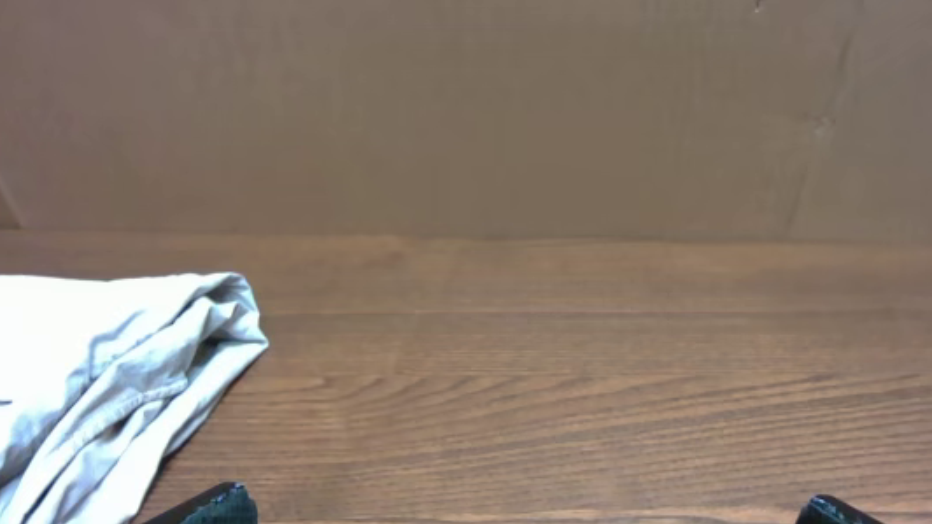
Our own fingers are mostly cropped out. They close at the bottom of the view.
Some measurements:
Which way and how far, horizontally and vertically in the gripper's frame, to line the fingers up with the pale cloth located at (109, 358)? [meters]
0.230 meters to the left; 0.085 meters down

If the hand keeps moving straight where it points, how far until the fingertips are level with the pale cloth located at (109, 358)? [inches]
7.7 inches

